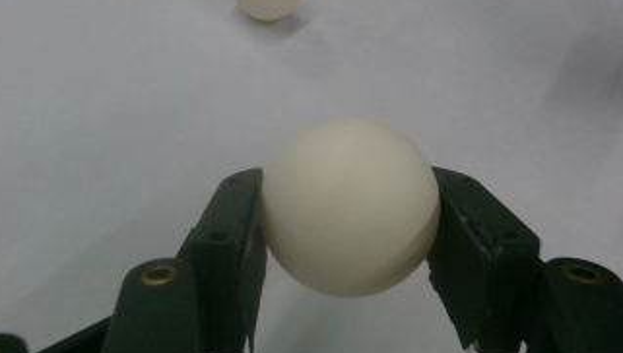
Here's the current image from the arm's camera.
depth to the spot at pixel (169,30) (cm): 22.4
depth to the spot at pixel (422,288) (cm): 16.7
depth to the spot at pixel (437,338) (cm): 15.6
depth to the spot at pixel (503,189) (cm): 20.5
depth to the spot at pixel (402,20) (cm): 27.1
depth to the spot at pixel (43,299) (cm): 13.7
